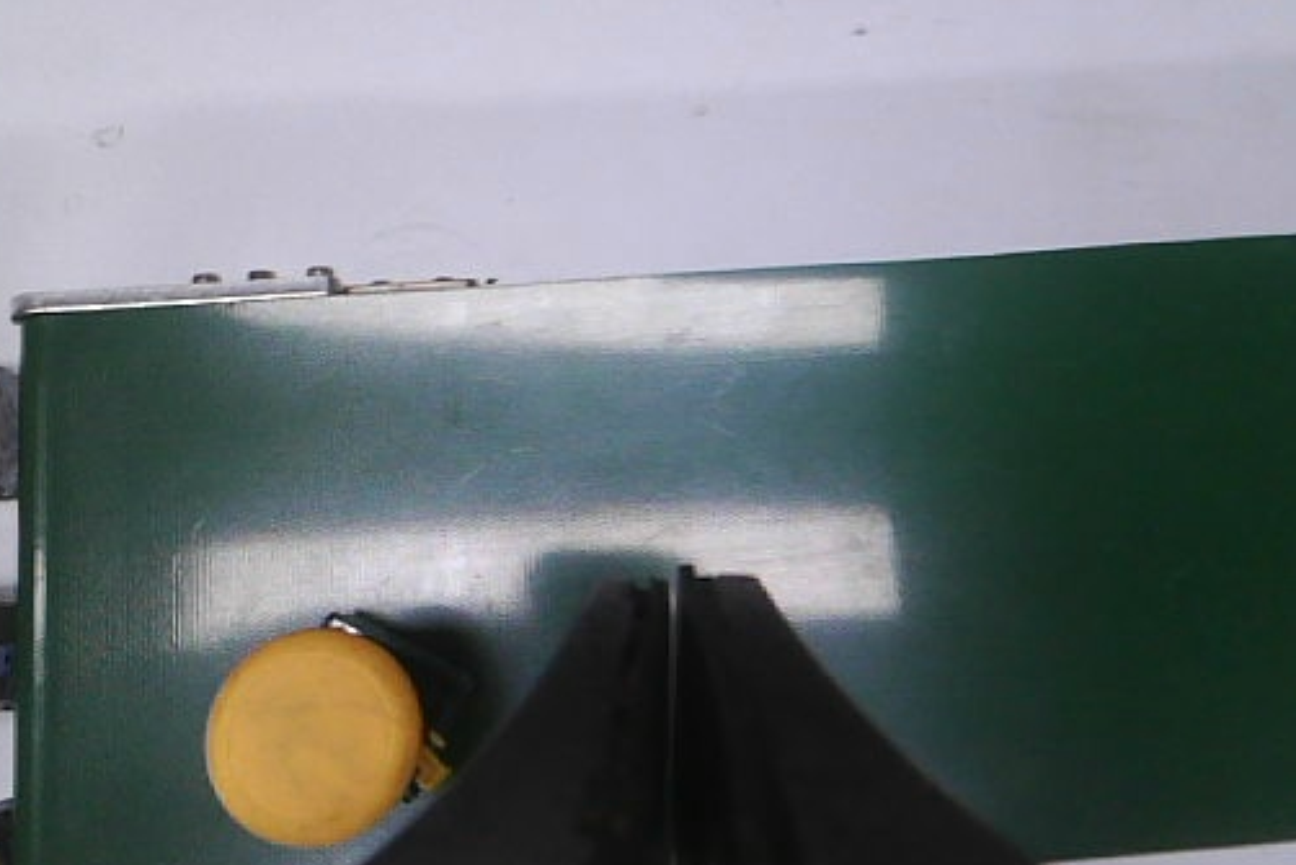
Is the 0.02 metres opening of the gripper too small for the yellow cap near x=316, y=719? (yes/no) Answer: yes
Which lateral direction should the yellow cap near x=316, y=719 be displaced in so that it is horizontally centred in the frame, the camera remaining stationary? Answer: right
